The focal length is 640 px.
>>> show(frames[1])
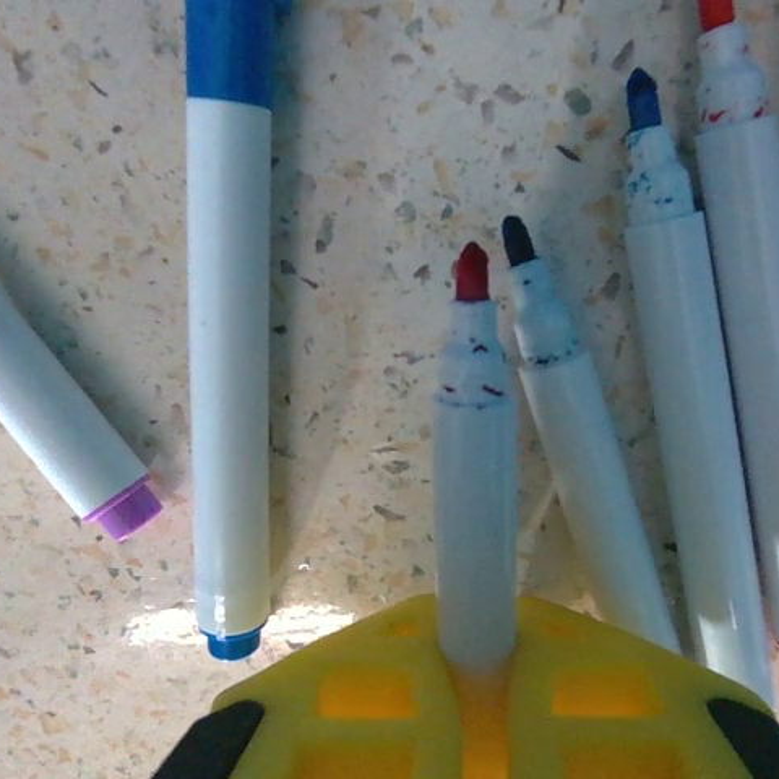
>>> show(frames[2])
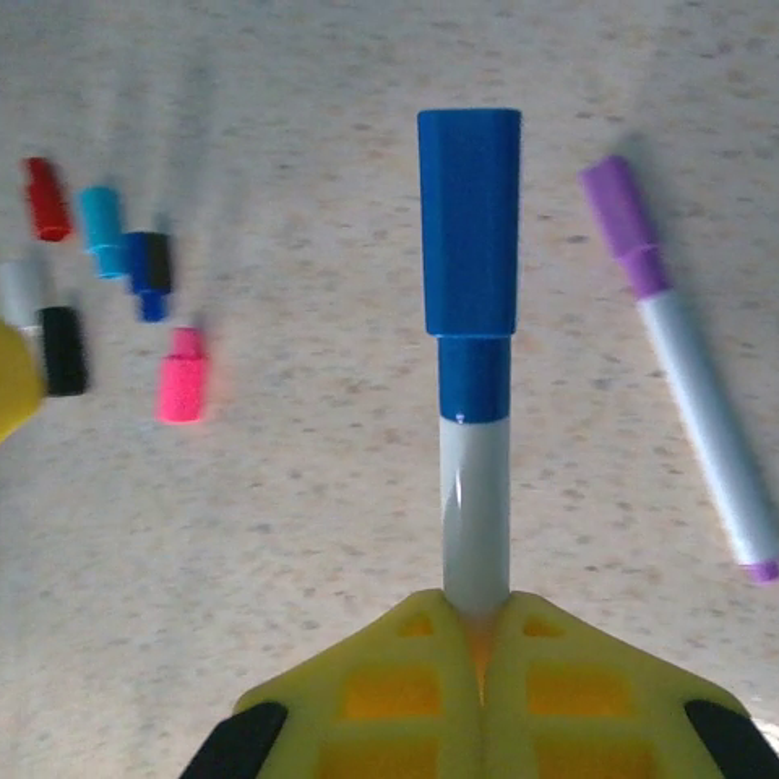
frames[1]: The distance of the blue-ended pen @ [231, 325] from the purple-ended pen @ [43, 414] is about 3.0 centimeters.
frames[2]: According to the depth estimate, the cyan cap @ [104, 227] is 25.0 centimeters from the camera.
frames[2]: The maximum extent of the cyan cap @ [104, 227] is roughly 3.7 centimeters.
